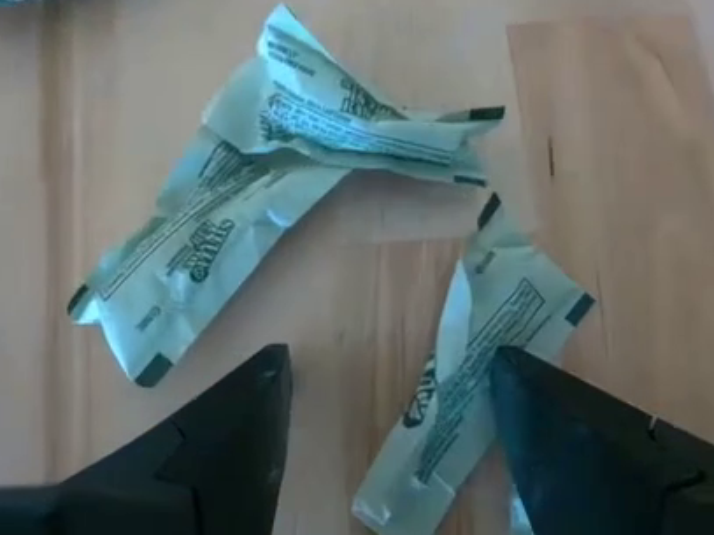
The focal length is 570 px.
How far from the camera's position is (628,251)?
0.117m

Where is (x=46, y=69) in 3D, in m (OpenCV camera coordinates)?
(-0.068, -0.044, 0.122)

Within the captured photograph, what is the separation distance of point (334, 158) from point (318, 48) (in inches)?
0.80

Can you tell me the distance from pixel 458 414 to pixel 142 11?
11.0 cm

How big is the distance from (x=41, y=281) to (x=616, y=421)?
106 millimetres

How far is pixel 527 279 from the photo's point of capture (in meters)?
0.113

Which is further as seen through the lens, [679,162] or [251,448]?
[679,162]

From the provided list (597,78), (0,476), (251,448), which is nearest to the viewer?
(251,448)

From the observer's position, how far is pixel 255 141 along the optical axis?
0.368ft

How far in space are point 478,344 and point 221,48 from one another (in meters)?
0.084

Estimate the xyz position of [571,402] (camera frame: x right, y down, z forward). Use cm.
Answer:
(3.0, 1.9, 8.1)

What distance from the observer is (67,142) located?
11.9cm

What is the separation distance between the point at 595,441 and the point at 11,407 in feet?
0.340

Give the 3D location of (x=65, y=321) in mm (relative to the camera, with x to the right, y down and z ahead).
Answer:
(-58, 11, 111)

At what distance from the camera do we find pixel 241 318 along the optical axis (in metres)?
0.112

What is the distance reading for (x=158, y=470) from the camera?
0.199 feet

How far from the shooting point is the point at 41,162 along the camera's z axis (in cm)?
11.8

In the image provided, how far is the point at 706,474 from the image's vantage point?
61mm

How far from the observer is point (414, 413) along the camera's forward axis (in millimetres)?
106

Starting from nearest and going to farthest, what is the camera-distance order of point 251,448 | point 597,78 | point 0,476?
point 251,448 → point 0,476 → point 597,78

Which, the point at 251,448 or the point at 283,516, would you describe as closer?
the point at 251,448
